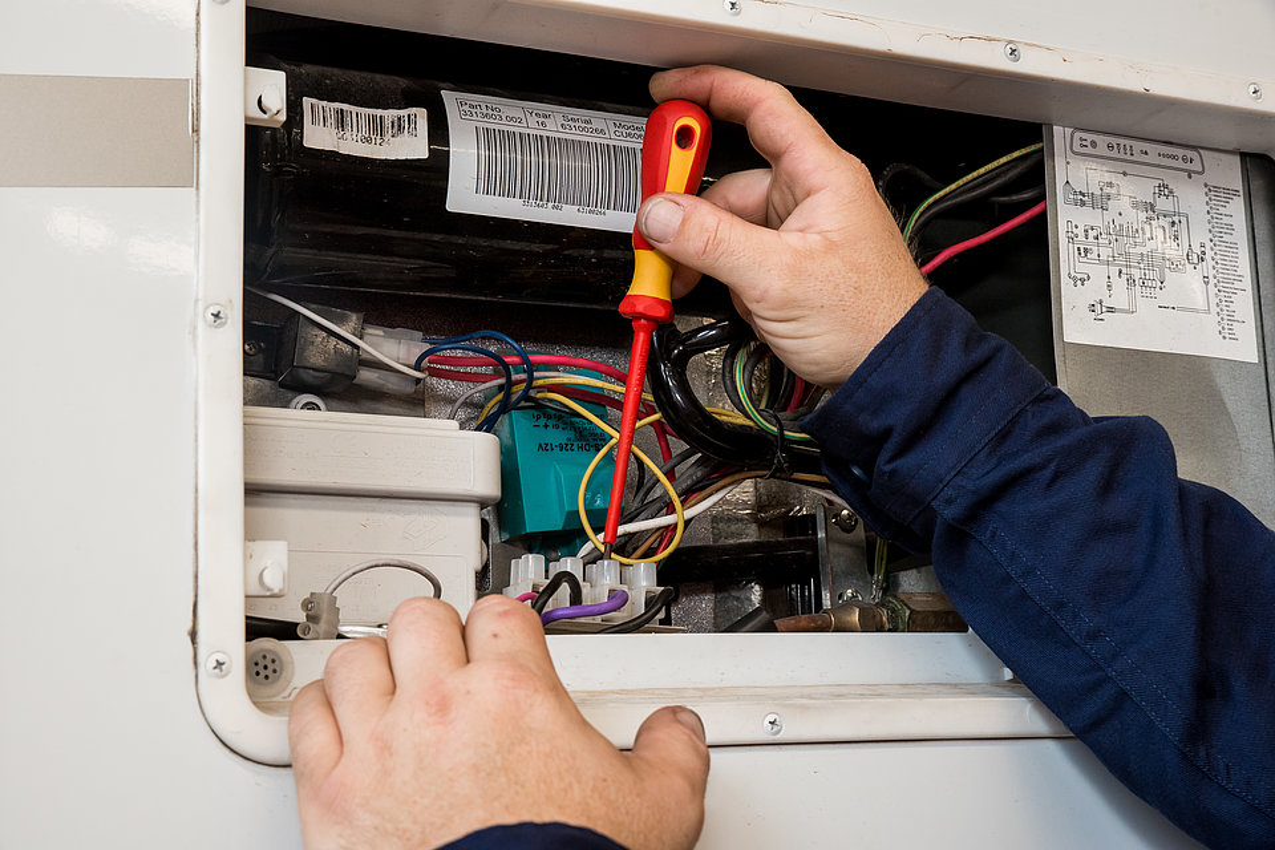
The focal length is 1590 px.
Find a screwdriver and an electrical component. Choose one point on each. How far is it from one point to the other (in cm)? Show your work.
Screwdriver: at (654, 268), depth ≈ 68.2 cm
Electrical component: at (368, 506), depth ≈ 69.3 cm
Gap across the image ≈ 16.1 cm
Depth gap = 69.3 - 68.2 = 1.1 cm
Straight-line distance = sqrt(gap across the image^2 + depth gap^2) = sqrt(16.1^2 + 1.1^2) = 16.1 cm
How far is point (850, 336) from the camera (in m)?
0.66
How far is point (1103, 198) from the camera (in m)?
0.75
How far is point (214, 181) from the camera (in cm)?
58.9
